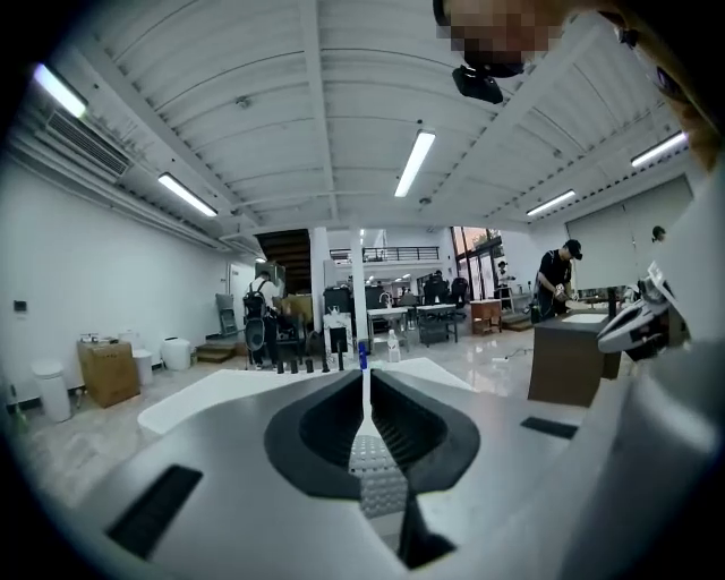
**Question:** Camera distance of pixel x=301, y=215?
[A] 132 cm [B] 316 cm [C] 204 cm
**Answer:** B

**Question:** Between pixel x=236, y=158 and pixel x=494, y=180, which is further from where the shot was taken?
[A] pixel x=236, y=158 [B] pixel x=494, y=180
**Answer:** B

**Question:** Now find how far pixel x=236, y=158 is from pixel x=221, y=365.
[A] 54 cm [B] 98 cm [C] 176 cm [D] 316 cm
**Answer:** D

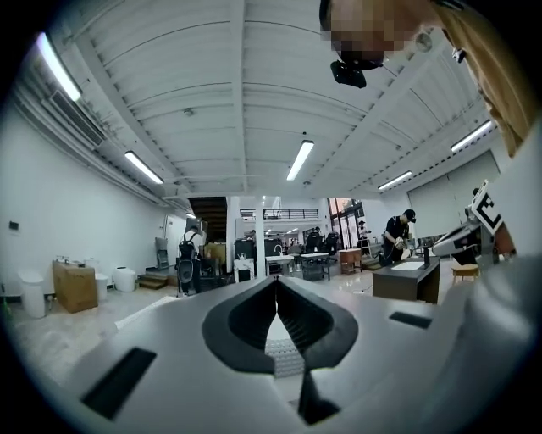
**Question:** Camera distance of pixel x=320, y=237?
[A] 406 cm [B] 280 cm
**Answer:** A

**Question:** Now find how far pixel x=224, y=251 is from pixel x=320, y=237.
[A] 300 cm [B] 639 cm
**Answer:** A

